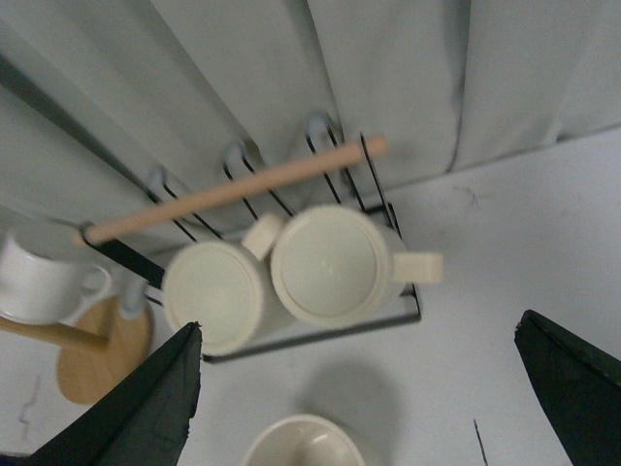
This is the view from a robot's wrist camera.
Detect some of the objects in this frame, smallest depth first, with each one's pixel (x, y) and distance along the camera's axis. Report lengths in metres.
- white mug: [332, 266], 0.225 m
- white mug: [226, 287], 0.240 m
- white curtain: [450, 84], 0.282 m
- black wire dish rack: [116, 250], 0.309 m
- white mug: [43, 274], 0.316 m
- wooden mug holder: [102, 348], 0.437 m

